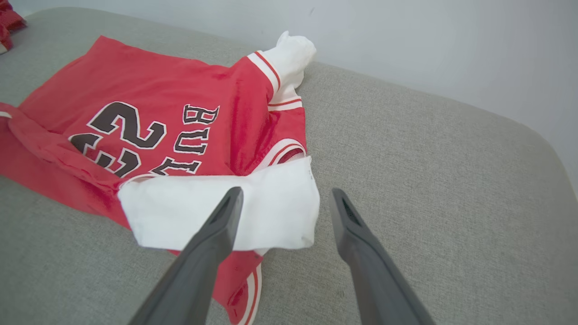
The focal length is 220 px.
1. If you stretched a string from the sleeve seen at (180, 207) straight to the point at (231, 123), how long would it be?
The distance is about 10.2 cm.
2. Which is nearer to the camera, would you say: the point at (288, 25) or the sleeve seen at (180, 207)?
The sleeve seen at (180, 207), by the look of it.
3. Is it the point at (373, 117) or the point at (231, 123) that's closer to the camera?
The point at (231, 123), it seems.
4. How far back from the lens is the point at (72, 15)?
It's about 42.5 cm away.
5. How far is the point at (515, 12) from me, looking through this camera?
It's 34.8 cm away.
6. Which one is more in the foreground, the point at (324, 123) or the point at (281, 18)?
Going with the point at (324, 123).
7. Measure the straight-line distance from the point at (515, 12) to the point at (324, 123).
About 40.7 cm, straight-line.
